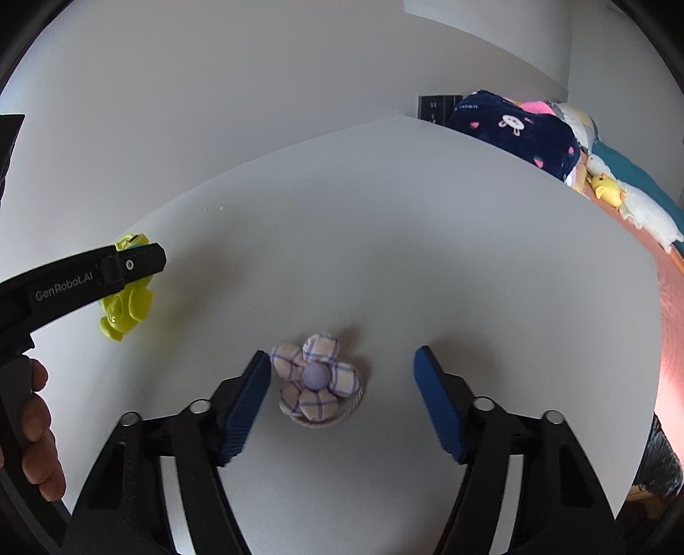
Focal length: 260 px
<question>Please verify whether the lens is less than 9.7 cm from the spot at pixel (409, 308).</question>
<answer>No</answer>
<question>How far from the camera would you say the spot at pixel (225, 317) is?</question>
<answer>14.9 cm</answer>
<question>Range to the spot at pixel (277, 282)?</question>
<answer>16.4 cm</answer>
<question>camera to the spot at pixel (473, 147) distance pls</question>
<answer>30.0 cm</answer>
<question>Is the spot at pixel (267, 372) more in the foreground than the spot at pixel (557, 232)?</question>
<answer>Yes</answer>
